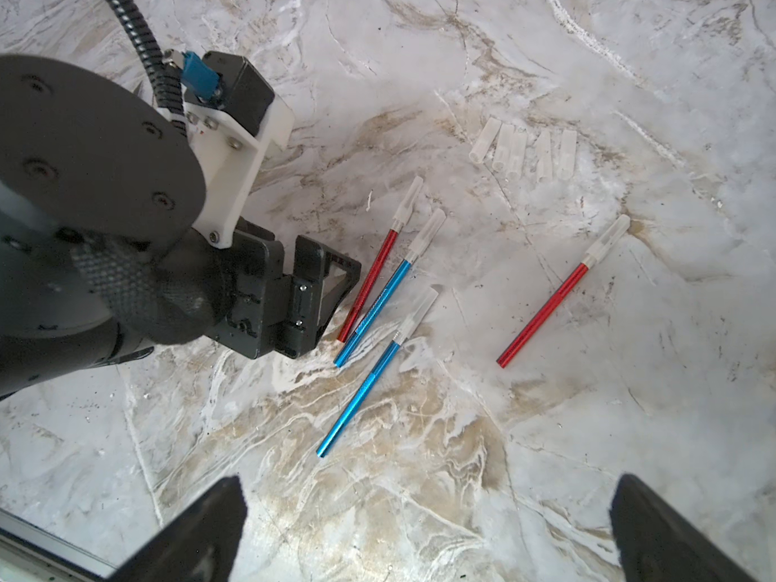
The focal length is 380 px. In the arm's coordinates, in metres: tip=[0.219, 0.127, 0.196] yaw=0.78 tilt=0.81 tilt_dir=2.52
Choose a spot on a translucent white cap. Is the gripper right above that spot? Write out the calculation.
Translucent white cap: pixel (596, 252)
Spot straight below the gripper: (475, 451)
Gap right in the picture ≈ 0.095 m
Gap up in the picture ≈ 0.131 m
Picture right, in the arm's axes = (cos(yaw), sin(yaw)) = (cos(0.78), sin(0.78)) = (0.711, 0.703)
Picture up, in the arm's axes = (-sin(yaw), cos(yaw)) = (-0.703, 0.711)
Move = gap right × picture right + gap up × picture up = 0.095 × (0.711, 0.703) + 0.131 × (-0.703, 0.711) = (-0.025, 0.160) m
New position = tip + move = (0.219, 0.127) + (-0.025, 0.160) = (0.194, 0.287) m
Distance to move = √((-0.025)² + 0.160²) = 0.162 m
Lined up (within 0.02 m)? 0.162 ≥ 0.02, so no
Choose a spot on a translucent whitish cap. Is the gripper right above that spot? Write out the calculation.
Translucent whitish cap: pixel (435, 222)
Spot straight below the gripper: (475, 451)
Gap right in the picture ≈ -0.028 m
Gap up in the picture ≈ 0.162 m
Picture right, in the arm's axes = (cos(yaw), sin(yaw)) = (cos(0.78), sin(0.78)) = (0.711, 0.703)
Picture up, in the arm's axes = (-sin(yaw), cos(yaw)) = (-0.703, 0.711)
Move = gap right × picture right + gap up × picture up = -0.028 × (0.711, 0.703) + 0.162 × (-0.703, 0.711) = (-0.134, 0.095) m
New position = tip + move = (0.219, 0.127) + (-0.134, 0.095) = (0.085, 0.222) m
Distance to move = √((-0.134)² + 0.095²) = 0.164 m
Lined up (within 0.02 m)? 0.164 ≥ 0.02, so no
